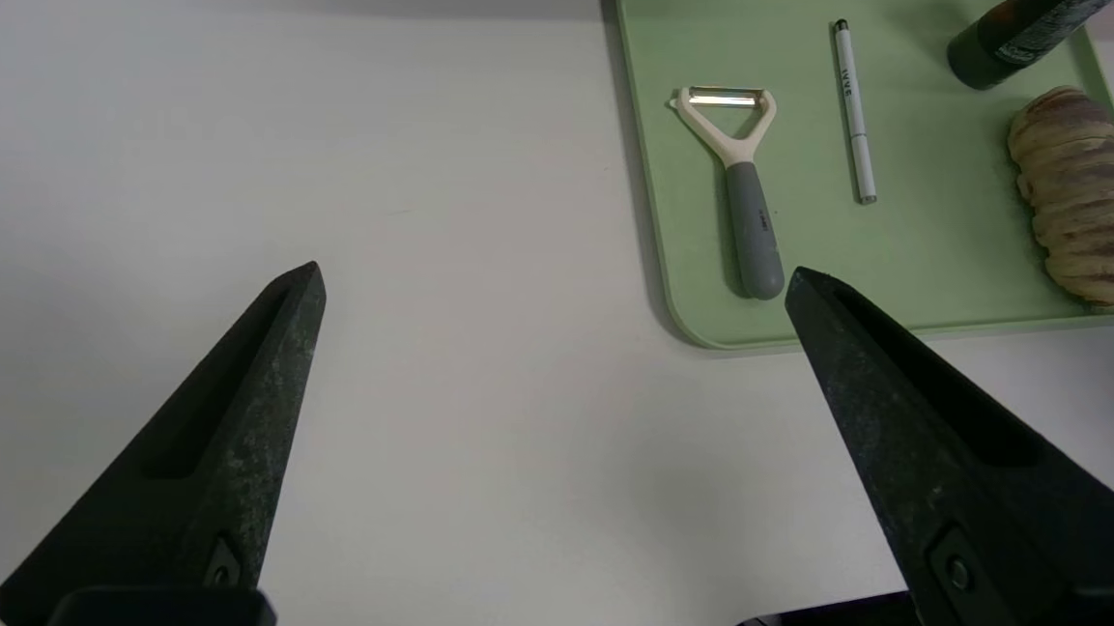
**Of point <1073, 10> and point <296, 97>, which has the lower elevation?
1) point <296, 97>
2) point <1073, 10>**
1

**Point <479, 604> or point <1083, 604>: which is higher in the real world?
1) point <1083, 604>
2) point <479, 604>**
1

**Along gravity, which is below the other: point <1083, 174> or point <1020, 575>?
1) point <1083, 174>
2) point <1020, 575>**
1

